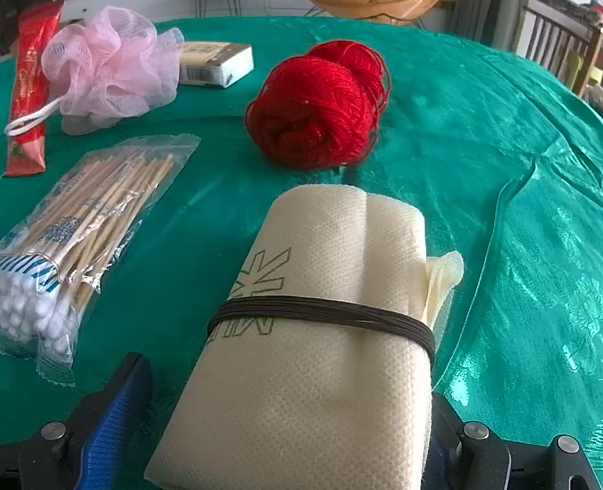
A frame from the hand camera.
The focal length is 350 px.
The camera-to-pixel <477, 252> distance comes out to 15.3 cm.
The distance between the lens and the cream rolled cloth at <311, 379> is 7.5 cm.
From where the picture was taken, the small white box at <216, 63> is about 23.2 cm away.
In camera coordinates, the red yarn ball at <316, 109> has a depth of 14.5 cm.
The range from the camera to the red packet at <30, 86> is 16.0 cm.
